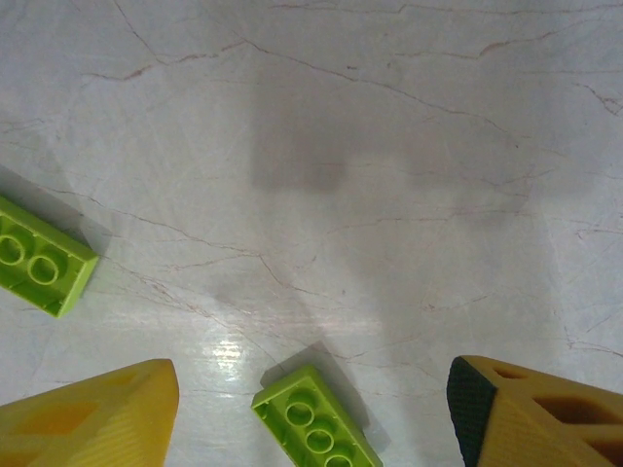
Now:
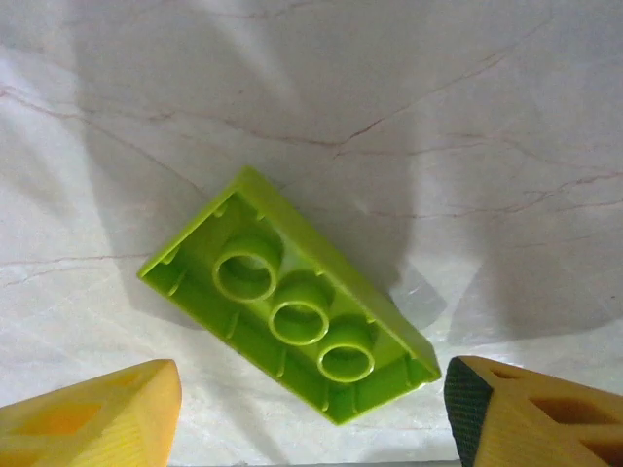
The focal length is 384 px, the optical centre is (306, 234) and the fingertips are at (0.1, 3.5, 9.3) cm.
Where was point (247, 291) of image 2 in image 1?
[297, 421]
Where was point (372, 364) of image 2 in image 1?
out of view
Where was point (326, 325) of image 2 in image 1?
[332, 444]
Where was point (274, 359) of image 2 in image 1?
[300, 460]
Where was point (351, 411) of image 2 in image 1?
out of view
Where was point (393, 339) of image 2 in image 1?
[364, 455]
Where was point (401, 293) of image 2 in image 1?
[369, 432]
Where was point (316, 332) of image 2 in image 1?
[326, 447]
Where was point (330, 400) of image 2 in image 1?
out of view
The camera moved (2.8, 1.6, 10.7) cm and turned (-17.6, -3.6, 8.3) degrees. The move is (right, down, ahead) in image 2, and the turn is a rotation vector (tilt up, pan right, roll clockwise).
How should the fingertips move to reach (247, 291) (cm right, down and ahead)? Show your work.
Same point in image 1: (297, 421)
Lens distortion: small
Without the rotation = (297, 421) rotated by (17.6, 3.6, -8.3) degrees = (338, 289)
Parallax in x = 338 - 247 = 91 px
Pixels from centre = 338 - 306 = 32 px
Depth = (focal length * move right - pixels from centre * move ahead) / parallax = (384 * 2.8 - 32 * 10.7) / 91 = (1075.2 - 342.4) / 91 = 732.8 / 91 = 8.1 cm
Right of the camera = (x - centre x) * depth / focal length = (247 - 306) * 8.1 / 384 = -1.2 cm
Down from the camera = (y - centre y) * depth / focal length = (291 - 234) * 8.1 / 384 = 1.2 cm
Offset = (right, down, depth) - fingertips = (-1.2, 1.2, 8.1) - (0.1, 3.5, 9.3) = (-1.3, -2.3, -1.2) cm
Between the fingers? no
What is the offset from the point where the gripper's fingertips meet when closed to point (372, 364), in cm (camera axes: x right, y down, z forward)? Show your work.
Same point in image 1: out of view, so can't triangulate
Estimated depth: about 8.9 cm
Right of the camera = (x - centre x) * depth / focal length = (372 - 306) * 8.9 / 384 = 1.5 cm
Down from the camera = (y - centre y) * depth / focal length = (364 - 234) * 8.9 / 384 = 3.0 cm
Offset = (right, down, depth) - fingertips = (1.5, 3.0, 8.9) - (0.1, 3.5, 9.3) = (1.4, -0.5, -0.4) cm
Between the fingers? yes
